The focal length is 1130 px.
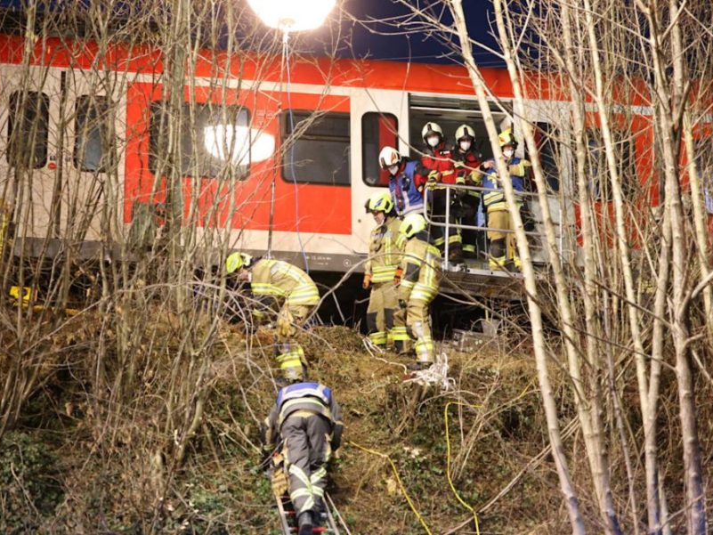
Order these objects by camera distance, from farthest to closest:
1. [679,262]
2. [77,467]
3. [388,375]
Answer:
[388,375]
[77,467]
[679,262]

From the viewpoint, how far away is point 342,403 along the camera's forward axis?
11.0 meters

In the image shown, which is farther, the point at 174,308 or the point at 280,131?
the point at 280,131

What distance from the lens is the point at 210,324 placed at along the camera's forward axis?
9186 millimetres

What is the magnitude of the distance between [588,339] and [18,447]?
224 inches

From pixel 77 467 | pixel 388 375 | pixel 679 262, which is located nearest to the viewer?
pixel 679 262

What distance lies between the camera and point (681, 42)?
198 inches

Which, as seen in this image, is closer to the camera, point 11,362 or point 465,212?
point 11,362

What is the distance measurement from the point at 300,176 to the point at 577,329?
7.93m

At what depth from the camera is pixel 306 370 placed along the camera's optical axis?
10.1 metres

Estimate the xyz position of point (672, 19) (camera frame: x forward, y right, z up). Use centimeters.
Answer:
(455, 127, 100)

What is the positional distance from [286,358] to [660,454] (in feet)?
11.2

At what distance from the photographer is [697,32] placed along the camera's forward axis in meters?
7.39

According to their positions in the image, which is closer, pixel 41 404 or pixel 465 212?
pixel 41 404

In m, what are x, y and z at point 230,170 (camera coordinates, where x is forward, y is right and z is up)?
(9.41, -1.06, 0.81)

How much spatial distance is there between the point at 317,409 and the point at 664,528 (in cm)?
399

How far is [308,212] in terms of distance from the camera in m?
12.1

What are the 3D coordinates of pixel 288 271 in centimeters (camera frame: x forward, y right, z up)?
(1018, -61, -3)

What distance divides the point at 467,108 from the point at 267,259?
3525 mm

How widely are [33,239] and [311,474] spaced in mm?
3285

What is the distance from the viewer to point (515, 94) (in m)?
5.09

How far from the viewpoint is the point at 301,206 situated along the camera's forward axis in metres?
12.1

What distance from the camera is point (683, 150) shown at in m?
10.8
